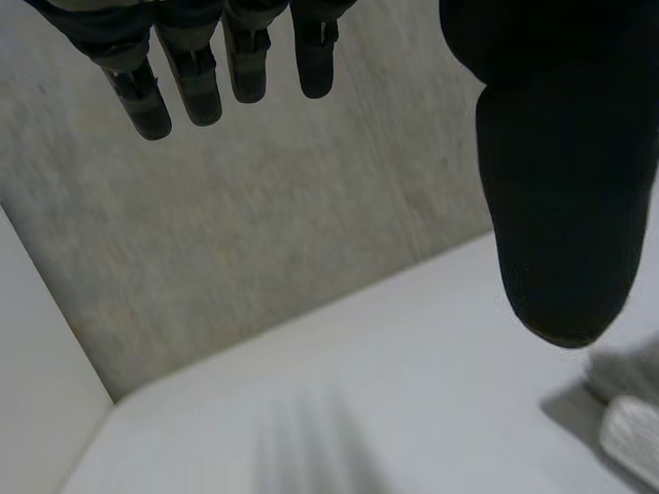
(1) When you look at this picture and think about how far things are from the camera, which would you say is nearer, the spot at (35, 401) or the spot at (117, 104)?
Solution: the spot at (35, 401)
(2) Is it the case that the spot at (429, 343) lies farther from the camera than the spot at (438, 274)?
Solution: nope
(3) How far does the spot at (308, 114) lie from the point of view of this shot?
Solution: around 645 mm
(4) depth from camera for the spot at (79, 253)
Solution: around 618 mm
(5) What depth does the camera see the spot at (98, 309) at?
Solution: around 637 mm
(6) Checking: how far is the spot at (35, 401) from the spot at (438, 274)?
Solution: around 576 mm
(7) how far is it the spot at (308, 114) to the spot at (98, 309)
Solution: around 455 mm
